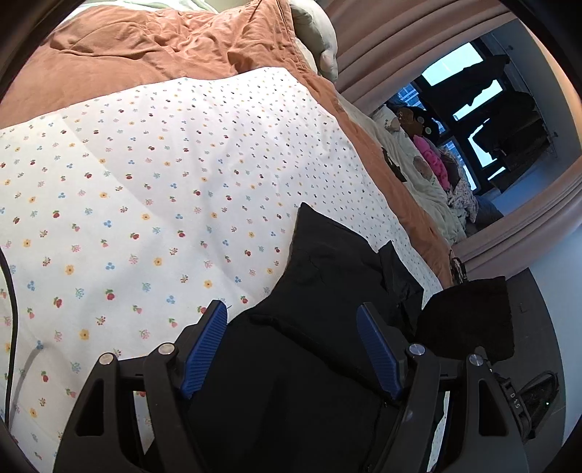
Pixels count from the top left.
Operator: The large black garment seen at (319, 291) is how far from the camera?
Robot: 24.2 centimetres
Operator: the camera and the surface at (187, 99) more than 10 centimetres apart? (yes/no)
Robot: Yes
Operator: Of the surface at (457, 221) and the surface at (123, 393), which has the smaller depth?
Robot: The surface at (123, 393)
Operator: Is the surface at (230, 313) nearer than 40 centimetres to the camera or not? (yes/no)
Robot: Yes
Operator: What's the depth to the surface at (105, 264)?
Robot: 11.8 centimetres
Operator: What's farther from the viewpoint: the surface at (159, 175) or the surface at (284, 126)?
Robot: The surface at (284, 126)
